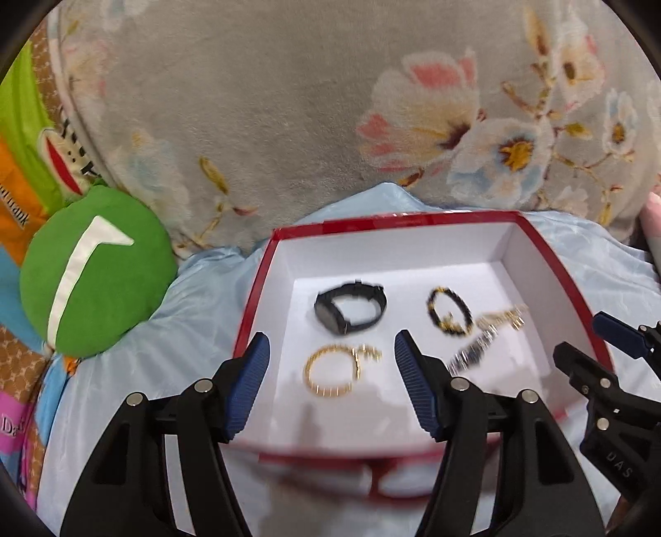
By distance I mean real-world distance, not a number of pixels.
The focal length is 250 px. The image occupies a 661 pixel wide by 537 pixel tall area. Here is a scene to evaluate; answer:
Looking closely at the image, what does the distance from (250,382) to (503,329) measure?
287mm

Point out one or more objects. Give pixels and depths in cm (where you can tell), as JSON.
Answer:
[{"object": "black bead bracelet", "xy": [450, 316]}, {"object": "gold bracelet", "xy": [326, 371]}, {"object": "green round cushion", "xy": [95, 269]}, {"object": "red-rimmed white box", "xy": [264, 289], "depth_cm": 25.7}, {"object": "black watch", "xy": [351, 311]}, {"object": "grey floral blanket", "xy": [288, 103], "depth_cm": 26.7}]

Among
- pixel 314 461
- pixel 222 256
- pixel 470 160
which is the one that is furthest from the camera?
pixel 222 256

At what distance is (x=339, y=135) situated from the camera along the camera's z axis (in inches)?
12.01

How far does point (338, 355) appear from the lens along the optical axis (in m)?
0.264

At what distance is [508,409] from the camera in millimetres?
61

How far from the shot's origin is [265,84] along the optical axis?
0.244 meters

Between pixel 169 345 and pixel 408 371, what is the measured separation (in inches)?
13.47

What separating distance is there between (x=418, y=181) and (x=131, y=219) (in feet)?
1.643

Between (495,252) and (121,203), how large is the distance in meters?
0.640

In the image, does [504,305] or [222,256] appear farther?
[222,256]

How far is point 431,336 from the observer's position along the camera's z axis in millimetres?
262

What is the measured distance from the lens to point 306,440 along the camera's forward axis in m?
0.200

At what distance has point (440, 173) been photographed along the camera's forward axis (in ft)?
1.126

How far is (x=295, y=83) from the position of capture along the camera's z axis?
24.7 cm

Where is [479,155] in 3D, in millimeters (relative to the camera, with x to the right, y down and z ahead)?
(227, -171, 312)

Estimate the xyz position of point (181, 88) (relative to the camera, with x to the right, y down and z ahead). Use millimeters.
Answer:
(-196, -237, 229)

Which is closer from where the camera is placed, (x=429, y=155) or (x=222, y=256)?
(x=429, y=155)
